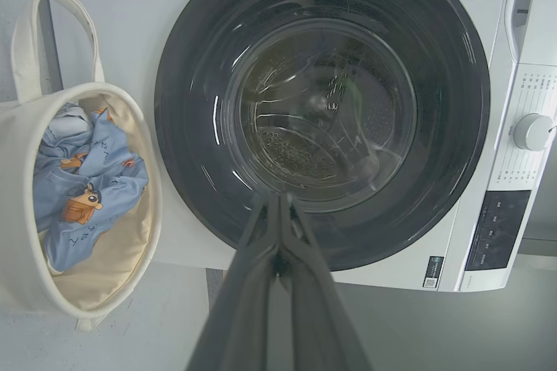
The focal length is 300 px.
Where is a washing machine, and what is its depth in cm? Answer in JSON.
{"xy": [350, 77], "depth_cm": 48.9}
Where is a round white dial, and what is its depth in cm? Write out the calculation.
Pixel: (532, 133)
Edges: (515, 127), (554, 137)
Span in the image = √((554 - 515)² + (137 - 127)²) = 40 px
Physical span ≈ 5.9 cm
Distance = focal length × physical span / span in the image = 300 × 5.9 / 40 = 44.2 cm
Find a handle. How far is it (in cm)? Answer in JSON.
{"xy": [24, 55], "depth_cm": 30.4}
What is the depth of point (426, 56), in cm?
42.5
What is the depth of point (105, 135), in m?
0.440
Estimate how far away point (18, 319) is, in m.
0.510
